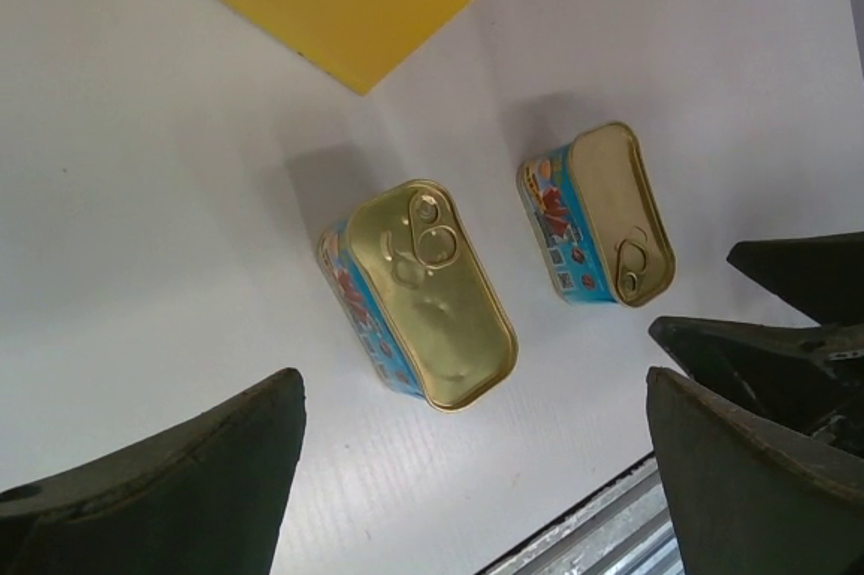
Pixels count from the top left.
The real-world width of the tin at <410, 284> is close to 2.6 in.
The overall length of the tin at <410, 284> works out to 3.9 in.
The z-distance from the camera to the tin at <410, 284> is 9.9 in.
